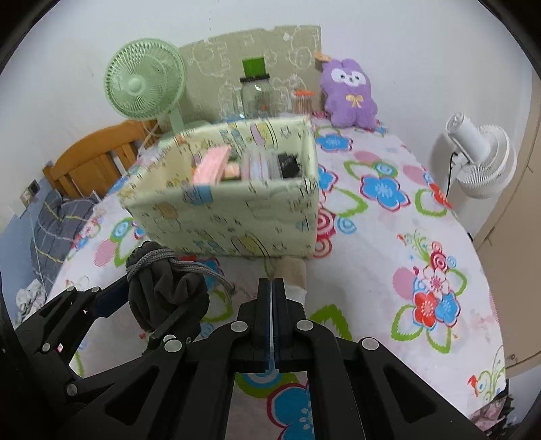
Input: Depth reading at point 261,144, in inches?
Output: roughly 10.6 inches
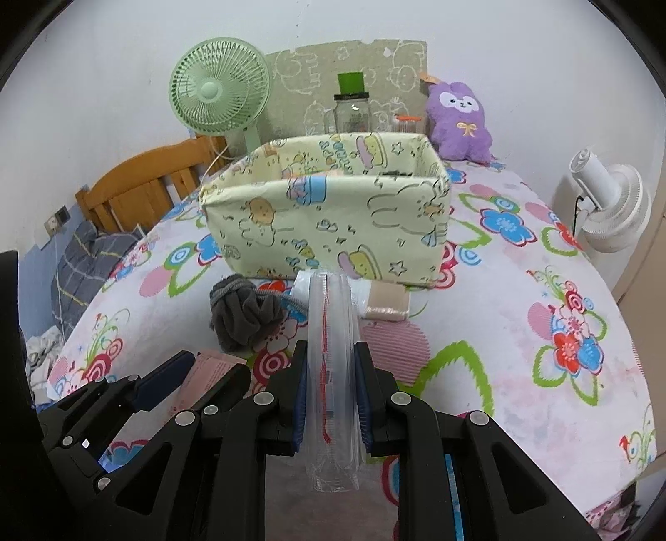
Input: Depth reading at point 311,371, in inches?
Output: roughly 3.9 inches
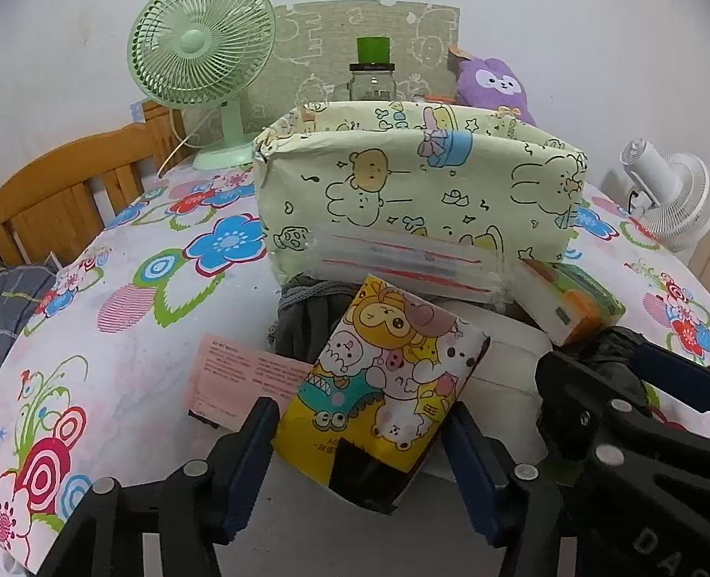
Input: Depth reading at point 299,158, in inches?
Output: roughly 6.1 inches
